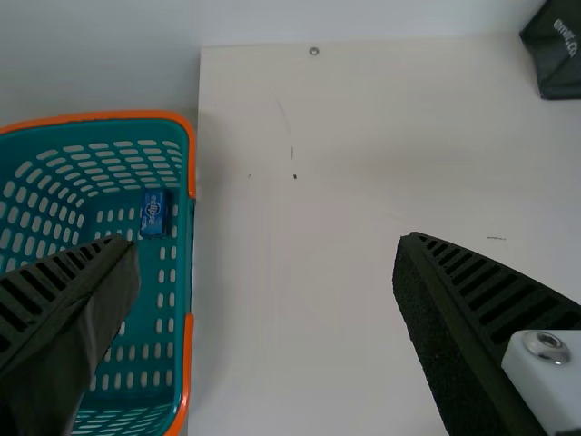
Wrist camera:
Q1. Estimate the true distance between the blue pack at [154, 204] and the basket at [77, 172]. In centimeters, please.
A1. Straight line: 11.8cm.

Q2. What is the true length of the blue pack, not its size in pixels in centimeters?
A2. I'd guess 7.8cm.

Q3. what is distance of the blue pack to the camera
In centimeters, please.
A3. It's roughly 56.9cm from the lens.

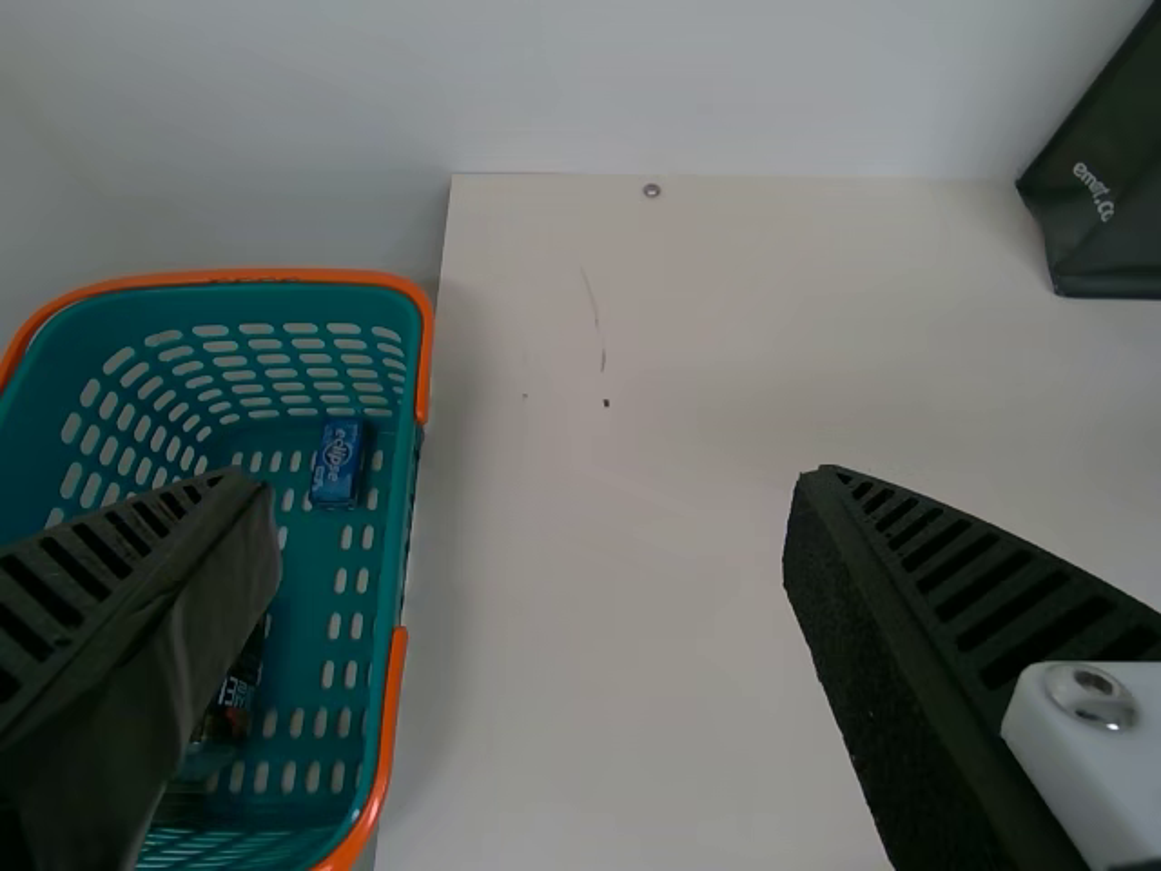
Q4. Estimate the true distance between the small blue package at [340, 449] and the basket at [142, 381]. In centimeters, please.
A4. Straight line: 15.7cm.

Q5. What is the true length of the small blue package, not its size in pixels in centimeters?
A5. I'd guess 7.9cm.

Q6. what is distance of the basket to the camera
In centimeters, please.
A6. It's roughly 53.5cm from the lens.

